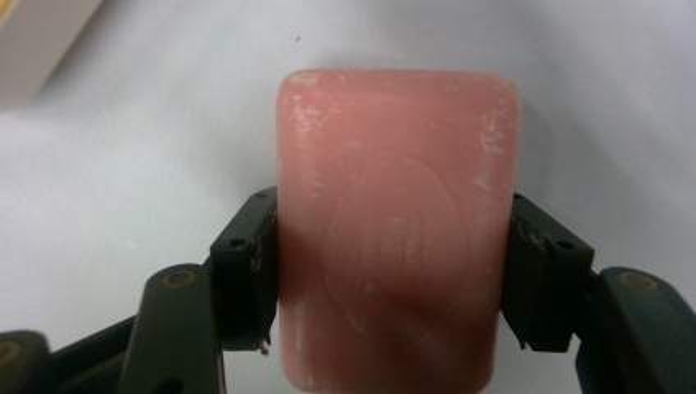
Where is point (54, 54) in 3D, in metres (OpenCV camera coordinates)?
(-0.069, -0.034, 0.084)

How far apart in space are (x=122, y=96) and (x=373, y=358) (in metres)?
0.098

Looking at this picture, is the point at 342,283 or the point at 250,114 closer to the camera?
the point at 342,283

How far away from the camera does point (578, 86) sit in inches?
3.92

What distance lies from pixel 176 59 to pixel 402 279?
0.086 m

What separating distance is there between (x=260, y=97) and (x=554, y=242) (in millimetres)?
81

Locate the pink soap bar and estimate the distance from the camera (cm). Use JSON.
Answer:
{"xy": [398, 222], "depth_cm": 6.6}

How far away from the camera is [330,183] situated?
0.066 meters

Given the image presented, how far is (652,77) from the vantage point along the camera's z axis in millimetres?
99

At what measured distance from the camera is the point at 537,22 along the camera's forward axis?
0.096 meters

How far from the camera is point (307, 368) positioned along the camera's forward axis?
0.244 ft

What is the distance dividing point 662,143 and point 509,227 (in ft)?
0.222

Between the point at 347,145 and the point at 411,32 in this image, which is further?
the point at 411,32

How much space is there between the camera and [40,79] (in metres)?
0.086

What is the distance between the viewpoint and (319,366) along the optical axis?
74 mm

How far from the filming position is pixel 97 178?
0.107 meters

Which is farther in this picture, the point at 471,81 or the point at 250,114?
the point at 250,114

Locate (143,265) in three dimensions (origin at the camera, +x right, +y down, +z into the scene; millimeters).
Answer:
(-64, 22, 112)
